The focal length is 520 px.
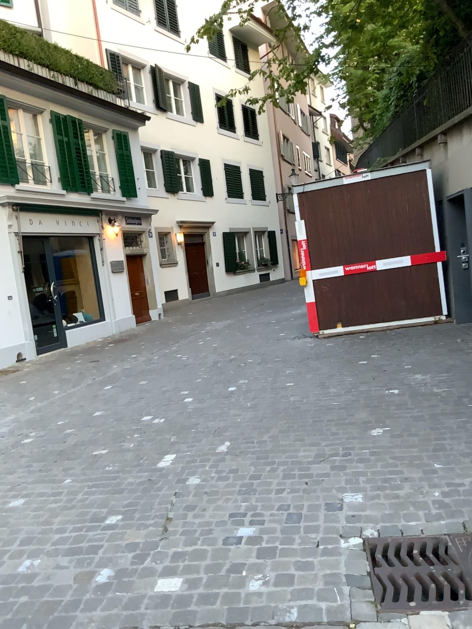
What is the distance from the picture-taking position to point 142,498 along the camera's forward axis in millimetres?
3215

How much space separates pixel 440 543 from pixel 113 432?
3.07 m

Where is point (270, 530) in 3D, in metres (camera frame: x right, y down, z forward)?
(0.18, 1.13, 2.64)

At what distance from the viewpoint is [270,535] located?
2592 mm

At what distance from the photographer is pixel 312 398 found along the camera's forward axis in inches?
194

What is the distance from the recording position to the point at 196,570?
2.39 m

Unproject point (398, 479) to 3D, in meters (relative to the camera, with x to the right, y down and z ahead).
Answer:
(0.94, 0.99, 3.01)

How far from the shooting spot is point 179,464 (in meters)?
3.72

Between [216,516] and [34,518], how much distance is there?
114cm

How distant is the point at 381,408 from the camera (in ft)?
14.1

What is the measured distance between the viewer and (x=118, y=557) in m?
2.59

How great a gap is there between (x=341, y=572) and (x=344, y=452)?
1.30m

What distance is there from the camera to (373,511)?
271 centimetres

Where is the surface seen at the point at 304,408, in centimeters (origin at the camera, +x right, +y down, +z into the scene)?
(62, 89, 466)

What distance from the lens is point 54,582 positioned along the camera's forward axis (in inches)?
96.9
